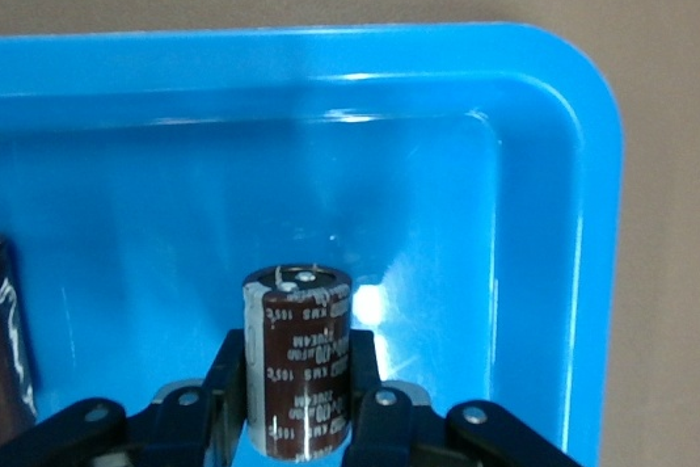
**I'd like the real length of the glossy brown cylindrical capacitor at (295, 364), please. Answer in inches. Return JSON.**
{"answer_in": 2.0}

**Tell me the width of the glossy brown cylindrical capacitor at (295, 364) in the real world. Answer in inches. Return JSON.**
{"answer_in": 1.1}

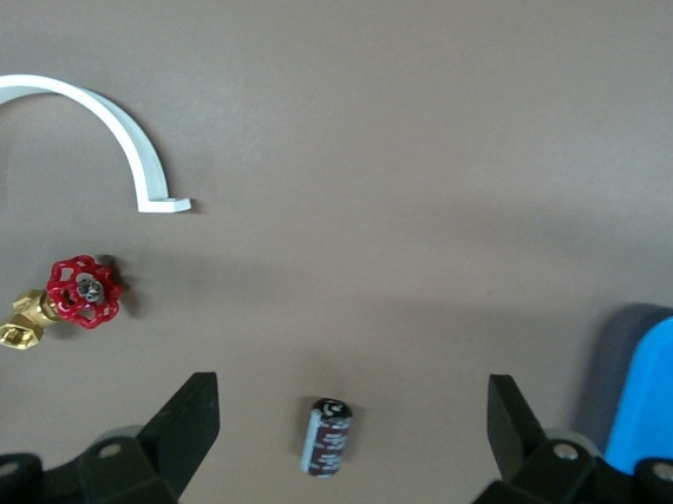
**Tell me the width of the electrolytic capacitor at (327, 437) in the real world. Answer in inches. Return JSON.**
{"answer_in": 1.2}

